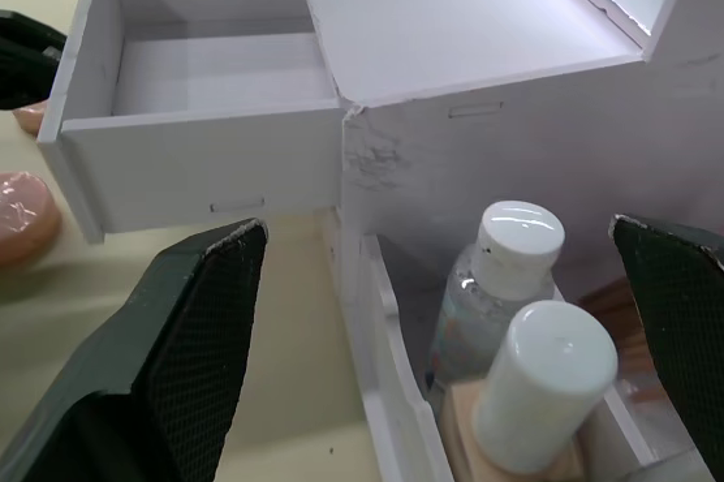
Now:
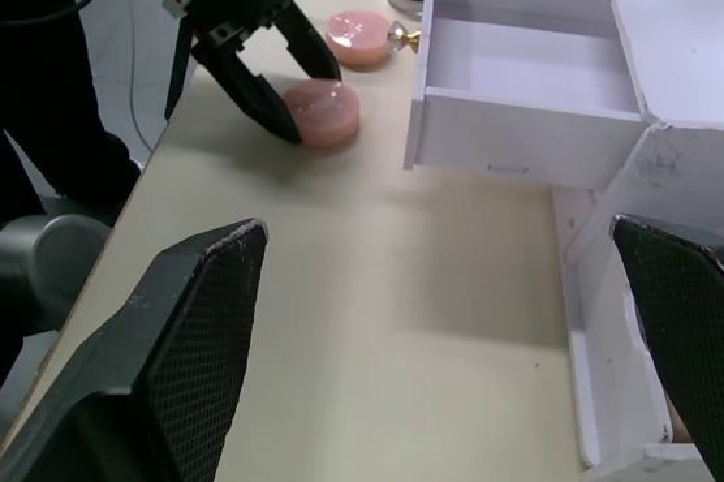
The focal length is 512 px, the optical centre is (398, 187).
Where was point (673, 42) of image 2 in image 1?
[371, 12]
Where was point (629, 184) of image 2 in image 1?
[358, 192]
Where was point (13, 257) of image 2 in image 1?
out of view
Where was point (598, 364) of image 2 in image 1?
[391, 429]
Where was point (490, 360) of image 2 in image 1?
[268, 468]
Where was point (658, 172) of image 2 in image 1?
[383, 168]
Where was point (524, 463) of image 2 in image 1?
out of view
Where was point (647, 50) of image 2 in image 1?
[339, 26]
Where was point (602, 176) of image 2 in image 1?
[330, 191]
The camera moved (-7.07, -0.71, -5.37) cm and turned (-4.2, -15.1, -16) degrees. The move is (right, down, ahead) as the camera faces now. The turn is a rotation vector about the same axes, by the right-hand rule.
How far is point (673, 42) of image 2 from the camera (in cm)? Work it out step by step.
Same point in image 1: (371, 12)
Lens distortion: small
Without the rotation = (371, 12) rotated by (4.2, 15.1, 16) degrees = (566, -19)
Parallax in x = 566 - 673 = -107 px
Pixels from centre = 566 - 398 = 168 px
Depth = (focal length * move right - pixels from centre * move ahead) / parallax = (512 * (-7.07) - 168 * (-5.37)) / (-107) = (-3619.84 - (-902.16)) / (-107) = -2717.68 / (-107) = 25.4 cm
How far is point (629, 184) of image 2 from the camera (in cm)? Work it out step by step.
Same point in image 1: (358, 192)
Lens distortion: small
Without the rotation = (358, 192) rotated by (4.2, 15.1, 16) degrees = (498, 162)
Parallax in x = 498 - 629 = -131 px
Pixels from centre = 498 - 398 = 100 px
Depth = (focal length * move right - pixels from centre * move ahead) / parallax = (512 * (-7.07) - 100 * (-5.37)) / (-131) = (-3619.84 - (-537)) / (-131) = -3082.84 / (-131) = 23.5 cm
